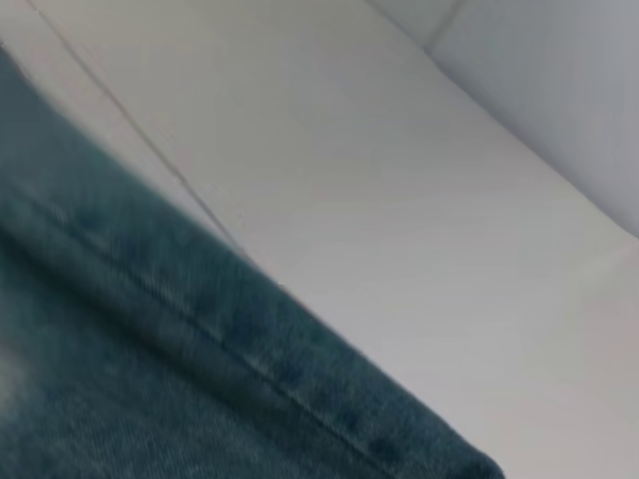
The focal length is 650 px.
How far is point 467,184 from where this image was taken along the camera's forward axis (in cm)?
64.5

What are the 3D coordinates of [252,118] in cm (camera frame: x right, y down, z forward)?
(-5.5, -9.8, 52.4)

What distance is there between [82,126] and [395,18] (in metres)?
0.60

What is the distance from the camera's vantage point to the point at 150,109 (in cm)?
46.4

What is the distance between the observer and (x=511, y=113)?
831 millimetres

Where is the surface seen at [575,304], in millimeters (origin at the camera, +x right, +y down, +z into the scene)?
(223, 56, 569)

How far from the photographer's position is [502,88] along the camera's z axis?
0.83 metres

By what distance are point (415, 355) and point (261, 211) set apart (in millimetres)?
136

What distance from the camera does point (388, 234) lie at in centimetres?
49.2

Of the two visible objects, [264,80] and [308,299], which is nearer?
[308,299]

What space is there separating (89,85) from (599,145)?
0.60 metres

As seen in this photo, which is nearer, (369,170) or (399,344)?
(399,344)

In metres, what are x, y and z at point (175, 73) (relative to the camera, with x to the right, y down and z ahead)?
(-0.116, -0.134, 0.522)

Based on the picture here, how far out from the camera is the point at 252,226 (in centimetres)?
41.1

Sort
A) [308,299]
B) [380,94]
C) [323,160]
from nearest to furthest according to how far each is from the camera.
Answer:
[308,299] < [323,160] < [380,94]

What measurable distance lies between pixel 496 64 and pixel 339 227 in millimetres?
469

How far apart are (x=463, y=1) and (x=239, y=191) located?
0.54m

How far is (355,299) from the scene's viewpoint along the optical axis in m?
0.41

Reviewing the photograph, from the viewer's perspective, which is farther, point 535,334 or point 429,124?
point 429,124

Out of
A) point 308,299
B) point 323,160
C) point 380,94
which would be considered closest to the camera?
point 308,299

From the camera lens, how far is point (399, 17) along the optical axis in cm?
88.7

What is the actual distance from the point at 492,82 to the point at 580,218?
0.709 ft

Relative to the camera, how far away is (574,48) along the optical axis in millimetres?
769
